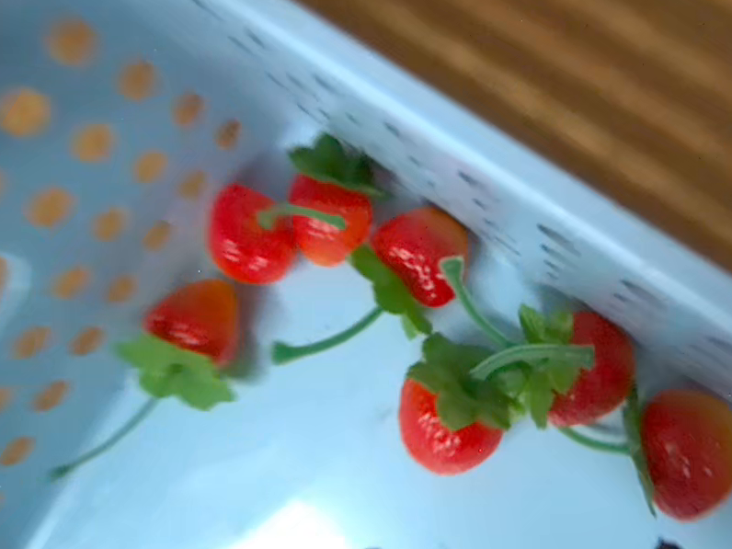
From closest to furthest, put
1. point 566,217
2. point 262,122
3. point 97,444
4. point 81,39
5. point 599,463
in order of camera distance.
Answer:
point 566,217 < point 81,39 < point 599,463 < point 262,122 < point 97,444

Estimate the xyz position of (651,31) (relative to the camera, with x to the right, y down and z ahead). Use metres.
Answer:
(0.080, -0.063, 0.156)

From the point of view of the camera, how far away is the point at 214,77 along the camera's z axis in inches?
5.83

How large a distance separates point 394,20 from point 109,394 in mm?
125

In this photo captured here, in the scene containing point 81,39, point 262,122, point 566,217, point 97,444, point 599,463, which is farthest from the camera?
point 97,444

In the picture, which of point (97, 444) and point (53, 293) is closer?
point (53, 293)

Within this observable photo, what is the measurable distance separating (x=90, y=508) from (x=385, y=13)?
0.15 meters

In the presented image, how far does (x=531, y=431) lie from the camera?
0.503ft

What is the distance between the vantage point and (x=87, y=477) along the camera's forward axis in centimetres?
19.2

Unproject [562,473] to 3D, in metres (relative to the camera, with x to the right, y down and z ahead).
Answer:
(0.050, 0.046, 0.150)

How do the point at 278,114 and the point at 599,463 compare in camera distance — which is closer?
the point at 599,463

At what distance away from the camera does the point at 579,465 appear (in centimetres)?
14.9

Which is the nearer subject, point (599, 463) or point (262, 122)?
point (599, 463)

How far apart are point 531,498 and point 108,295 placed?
0.11 m

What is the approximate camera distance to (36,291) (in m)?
0.15

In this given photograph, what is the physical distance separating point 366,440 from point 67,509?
0.282 ft

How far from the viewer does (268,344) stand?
0.585 ft

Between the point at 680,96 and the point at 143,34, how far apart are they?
0.422ft

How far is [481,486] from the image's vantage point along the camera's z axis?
0.16m

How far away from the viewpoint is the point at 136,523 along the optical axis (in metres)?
0.19

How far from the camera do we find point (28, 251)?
14.0cm

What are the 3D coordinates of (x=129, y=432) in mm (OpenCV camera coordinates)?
(-61, 40, 190)

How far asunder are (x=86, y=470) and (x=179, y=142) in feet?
0.31
